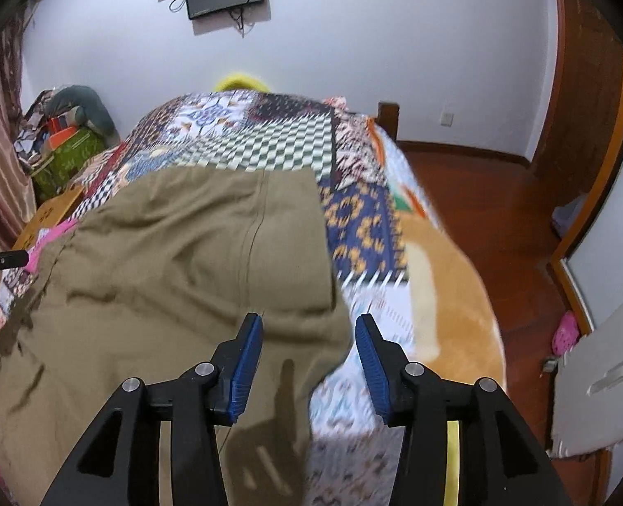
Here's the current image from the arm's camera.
Query: farther from camera: the pants seen at [183, 250] or the wooden floor seen at [479, 180]?
Result: the wooden floor
Query: Is distance camera to pixel [429, 248] smaller than 40 centimeters? True or false?
Result: true
Query: Which is closer to the camera if you compare pixel [462, 300] and pixel [425, 74]?
Result: pixel [462, 300]
Query: How far away from the viewer does pixel [237, 45] sit?
Result: 95.2 centimeters
